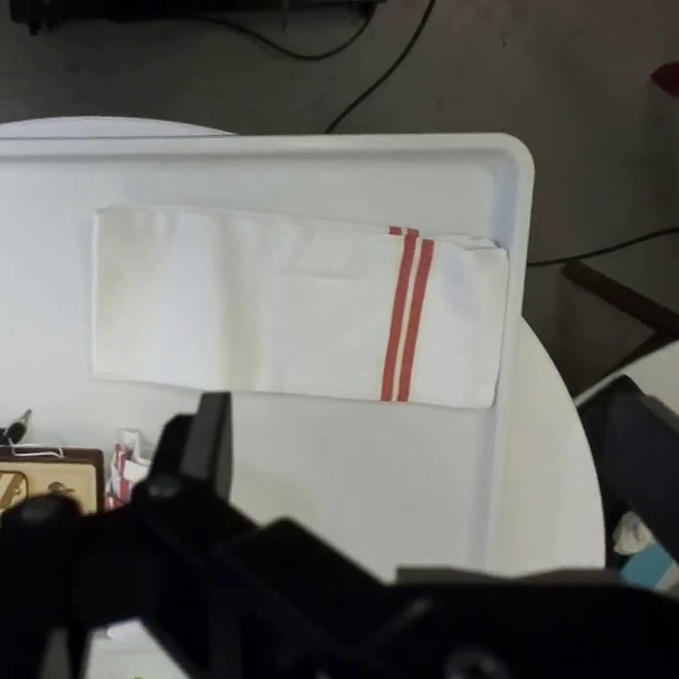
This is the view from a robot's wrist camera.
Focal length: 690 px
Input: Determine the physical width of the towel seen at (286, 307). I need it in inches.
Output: 5.9 inches
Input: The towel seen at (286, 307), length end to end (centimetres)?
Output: 33.2 centimetres
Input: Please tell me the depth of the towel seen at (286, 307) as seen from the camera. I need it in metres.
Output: 0.574 metres
